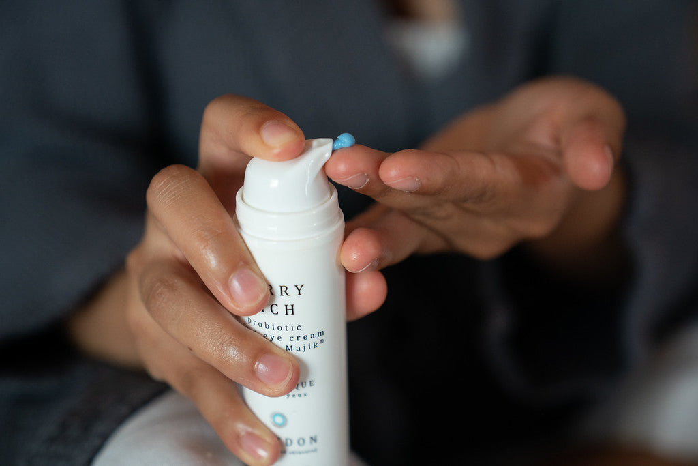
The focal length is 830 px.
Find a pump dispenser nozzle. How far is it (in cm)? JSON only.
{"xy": [290, 180], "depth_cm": 24.1}
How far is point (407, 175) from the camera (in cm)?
24.9
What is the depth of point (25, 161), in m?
0.360
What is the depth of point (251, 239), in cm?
24.9
